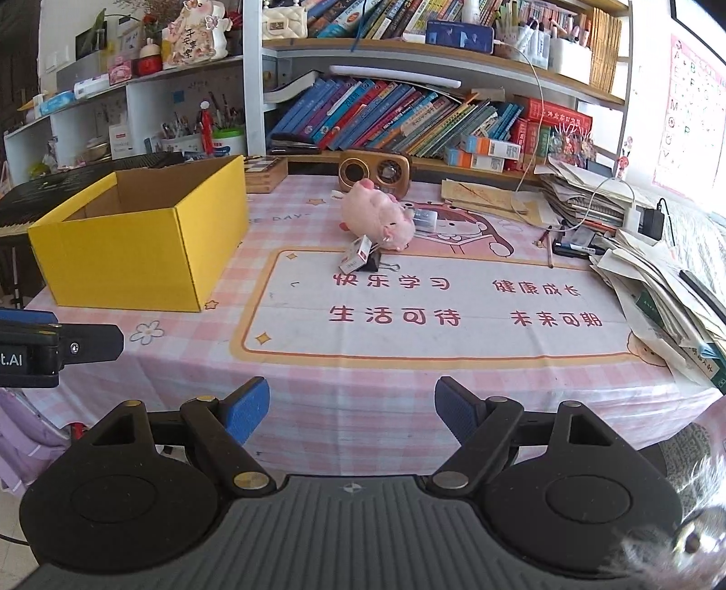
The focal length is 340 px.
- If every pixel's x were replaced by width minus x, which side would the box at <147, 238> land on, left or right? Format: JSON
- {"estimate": "right"}
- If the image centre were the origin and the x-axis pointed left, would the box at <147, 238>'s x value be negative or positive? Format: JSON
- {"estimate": "positive"}
